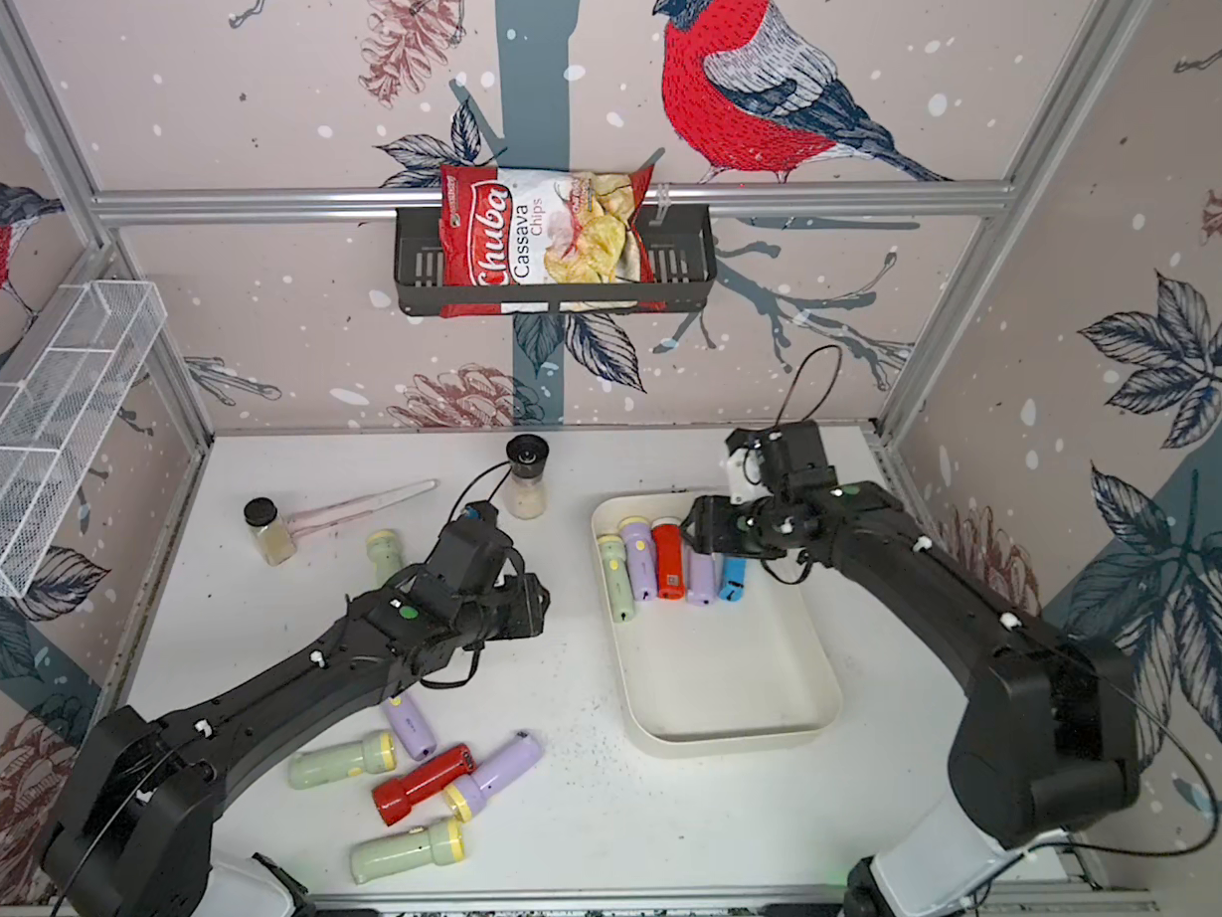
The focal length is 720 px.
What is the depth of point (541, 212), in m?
0.877
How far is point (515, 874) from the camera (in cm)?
79.2
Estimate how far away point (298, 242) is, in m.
1.021
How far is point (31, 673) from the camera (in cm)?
85.2
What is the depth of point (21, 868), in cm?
82.5
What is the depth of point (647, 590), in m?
0.997
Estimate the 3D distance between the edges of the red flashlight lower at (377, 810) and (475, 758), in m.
0.123
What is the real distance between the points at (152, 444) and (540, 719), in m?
0.742
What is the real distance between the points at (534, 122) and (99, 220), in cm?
57.8
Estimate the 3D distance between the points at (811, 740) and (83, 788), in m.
0.779
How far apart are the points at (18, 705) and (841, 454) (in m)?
1.226
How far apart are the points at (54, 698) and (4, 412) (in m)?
0.365
